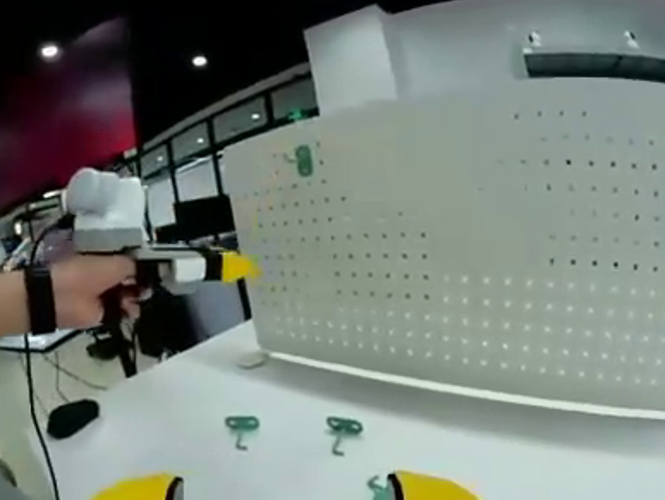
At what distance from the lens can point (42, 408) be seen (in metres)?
1.61

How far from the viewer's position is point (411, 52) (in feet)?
8.72

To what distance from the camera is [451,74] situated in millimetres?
2545

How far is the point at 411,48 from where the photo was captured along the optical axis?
2647 mm

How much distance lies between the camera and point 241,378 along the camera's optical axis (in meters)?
0.54

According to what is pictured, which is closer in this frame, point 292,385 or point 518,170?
point 518,170

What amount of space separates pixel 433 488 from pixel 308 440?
0.33 m

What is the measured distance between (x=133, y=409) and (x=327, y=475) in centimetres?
33.7

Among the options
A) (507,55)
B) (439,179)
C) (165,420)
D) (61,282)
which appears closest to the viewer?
(61,282)

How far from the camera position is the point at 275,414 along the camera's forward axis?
1.411ft

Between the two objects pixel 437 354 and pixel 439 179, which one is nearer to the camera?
pixel 439 179

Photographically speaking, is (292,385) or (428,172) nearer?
(428,172)

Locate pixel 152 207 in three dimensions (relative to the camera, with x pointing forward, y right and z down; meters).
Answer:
(5.377, -2.889, -0.783)

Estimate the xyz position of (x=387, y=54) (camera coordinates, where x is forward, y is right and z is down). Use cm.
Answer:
(251.1, 46.3, -152.9)

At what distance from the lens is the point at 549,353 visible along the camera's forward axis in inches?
14.07

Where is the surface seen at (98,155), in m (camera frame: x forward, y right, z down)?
(0.619, -0.466, -0.215)

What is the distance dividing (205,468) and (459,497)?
349 millimetres

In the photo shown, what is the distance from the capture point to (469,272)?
15.76 inches

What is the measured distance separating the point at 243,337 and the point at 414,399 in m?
0.42

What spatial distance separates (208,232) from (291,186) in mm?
2623

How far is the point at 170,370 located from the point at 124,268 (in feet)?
1.30

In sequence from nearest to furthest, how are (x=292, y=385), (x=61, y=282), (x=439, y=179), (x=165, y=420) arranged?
(x=61, y=282), (x=439, y=179), (x=165, y=420), (x=292, y=385)

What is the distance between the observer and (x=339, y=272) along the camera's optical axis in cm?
50.1
